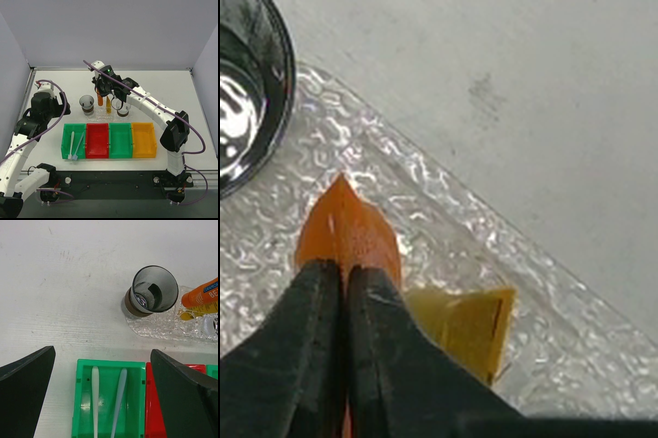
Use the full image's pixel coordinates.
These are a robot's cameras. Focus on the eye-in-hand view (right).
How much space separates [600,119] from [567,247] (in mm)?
58

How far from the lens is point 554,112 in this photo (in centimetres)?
37.7

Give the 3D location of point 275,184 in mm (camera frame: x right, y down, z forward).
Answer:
(-70, -15, 360)

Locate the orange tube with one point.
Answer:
[336, 230]

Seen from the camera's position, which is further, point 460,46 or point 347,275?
point 460,46

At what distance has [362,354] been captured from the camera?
102 millimetres

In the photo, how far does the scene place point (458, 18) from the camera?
0.372 meters

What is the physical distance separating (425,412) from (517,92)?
30.2 cm

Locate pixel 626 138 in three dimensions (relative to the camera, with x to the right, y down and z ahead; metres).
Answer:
(0.081, -0.035, 0.381)

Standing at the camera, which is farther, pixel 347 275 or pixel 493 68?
pixel 493 68

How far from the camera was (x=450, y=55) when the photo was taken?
37.1 centimetres

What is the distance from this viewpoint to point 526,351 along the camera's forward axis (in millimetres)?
374

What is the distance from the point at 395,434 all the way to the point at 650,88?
33.0 centimetres

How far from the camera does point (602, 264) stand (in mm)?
380

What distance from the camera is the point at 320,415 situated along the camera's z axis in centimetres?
9.8

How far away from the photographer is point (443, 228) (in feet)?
1.211

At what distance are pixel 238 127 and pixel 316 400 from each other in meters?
0.272

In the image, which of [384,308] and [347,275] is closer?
[384,308]
